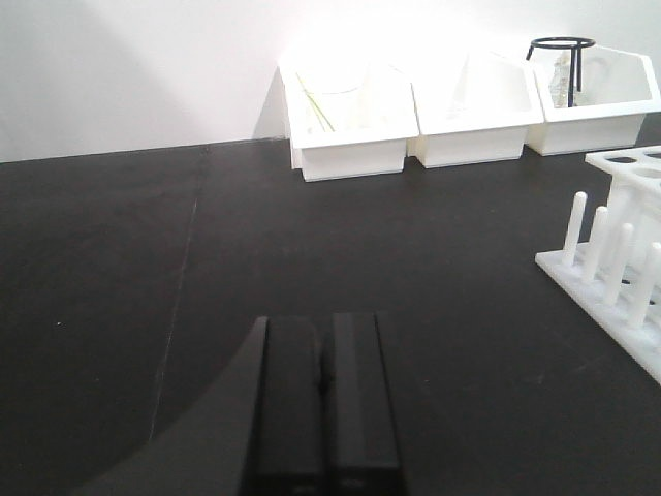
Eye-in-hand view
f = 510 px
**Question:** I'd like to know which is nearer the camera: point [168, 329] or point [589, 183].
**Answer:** point [168, 329]

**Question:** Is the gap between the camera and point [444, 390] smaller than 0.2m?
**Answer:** no

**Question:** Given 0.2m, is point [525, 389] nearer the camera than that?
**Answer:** no

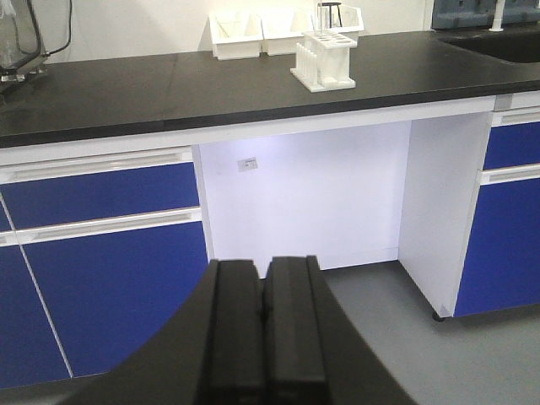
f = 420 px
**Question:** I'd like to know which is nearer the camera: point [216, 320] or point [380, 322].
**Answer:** point [216, 320]

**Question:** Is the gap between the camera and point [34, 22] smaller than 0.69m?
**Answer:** no

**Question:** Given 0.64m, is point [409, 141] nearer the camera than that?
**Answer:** no

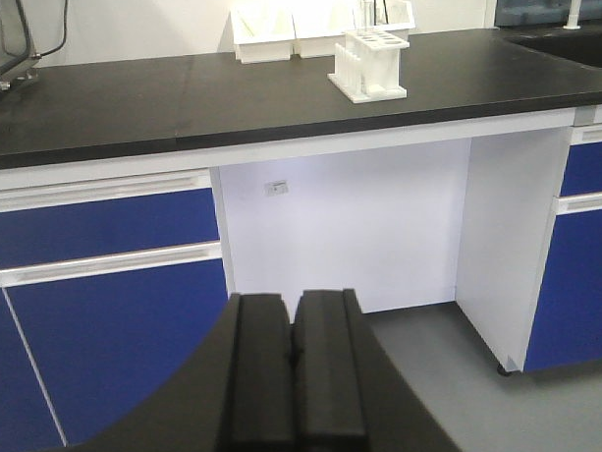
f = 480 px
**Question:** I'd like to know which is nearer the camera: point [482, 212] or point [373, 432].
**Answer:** point [373, 432]

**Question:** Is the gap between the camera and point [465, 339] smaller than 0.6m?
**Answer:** no

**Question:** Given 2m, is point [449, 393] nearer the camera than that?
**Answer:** yes

